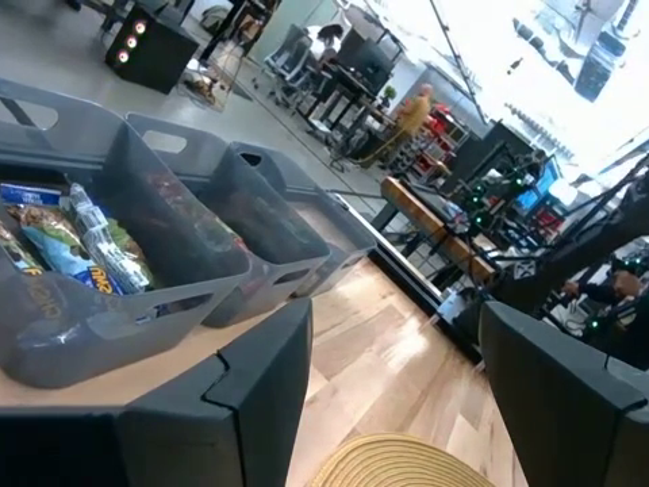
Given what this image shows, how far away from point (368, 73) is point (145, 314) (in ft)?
13.968

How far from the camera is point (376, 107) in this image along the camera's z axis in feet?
13.592

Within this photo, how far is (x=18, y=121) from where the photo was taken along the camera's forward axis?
337mm

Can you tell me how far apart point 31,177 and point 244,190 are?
20.0 centimetres

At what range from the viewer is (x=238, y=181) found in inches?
20.06

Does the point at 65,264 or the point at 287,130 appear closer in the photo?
the point at 65,264

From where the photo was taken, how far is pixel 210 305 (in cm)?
32.0

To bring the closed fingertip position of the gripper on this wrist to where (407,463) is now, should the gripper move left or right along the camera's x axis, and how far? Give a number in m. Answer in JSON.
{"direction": "right", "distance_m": 0.056}

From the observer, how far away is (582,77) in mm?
3927

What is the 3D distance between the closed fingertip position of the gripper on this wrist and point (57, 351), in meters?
0.215

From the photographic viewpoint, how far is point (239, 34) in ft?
12.555

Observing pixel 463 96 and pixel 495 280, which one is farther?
pixel 463 96

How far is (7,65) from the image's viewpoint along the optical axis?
2302mm

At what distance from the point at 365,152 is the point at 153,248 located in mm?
3941

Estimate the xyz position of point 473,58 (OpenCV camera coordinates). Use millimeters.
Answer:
(1498, -1849, 4256)

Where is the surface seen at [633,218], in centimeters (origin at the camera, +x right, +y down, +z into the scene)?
(42.1, -3.4, 55.6)

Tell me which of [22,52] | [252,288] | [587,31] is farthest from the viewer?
[587,31]

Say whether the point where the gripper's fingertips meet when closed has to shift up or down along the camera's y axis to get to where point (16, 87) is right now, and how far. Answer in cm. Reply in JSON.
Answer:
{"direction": "up", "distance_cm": 12.8}

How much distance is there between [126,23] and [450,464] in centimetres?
341.5

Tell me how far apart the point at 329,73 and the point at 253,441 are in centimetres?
441.8

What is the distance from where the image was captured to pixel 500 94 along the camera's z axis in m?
4.232

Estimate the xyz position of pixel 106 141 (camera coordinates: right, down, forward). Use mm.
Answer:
(-184, -87, 390)

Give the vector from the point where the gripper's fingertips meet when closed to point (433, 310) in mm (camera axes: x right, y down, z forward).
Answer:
(171, 98, 647)

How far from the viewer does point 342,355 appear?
0.479 meters

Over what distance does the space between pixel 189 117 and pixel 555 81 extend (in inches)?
132.17

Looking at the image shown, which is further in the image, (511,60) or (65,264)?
(511,60)

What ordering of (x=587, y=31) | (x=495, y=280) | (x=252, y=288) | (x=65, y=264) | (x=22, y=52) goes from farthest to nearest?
(x=587, y=31)
(x=22, y=52)
(x=495, y=280)
(x=252, y=288)
(x=65, y=264)
